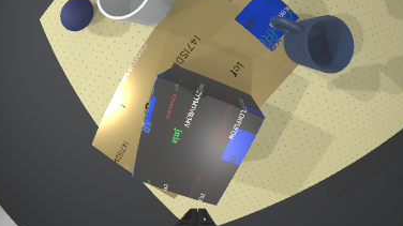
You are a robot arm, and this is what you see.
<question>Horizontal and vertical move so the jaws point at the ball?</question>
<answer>18.7 centimetres to the left and 17.5 centimetres up</answer>
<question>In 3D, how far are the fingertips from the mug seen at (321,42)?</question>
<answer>29.1 centimetres</answer>
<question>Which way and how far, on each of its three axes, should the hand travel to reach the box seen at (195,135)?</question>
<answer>1.1 centimetres to the left, 1.0 centimetres up and 9.9 centimetres forward</answer>
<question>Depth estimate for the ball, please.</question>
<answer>18.4 centimetres</answer>
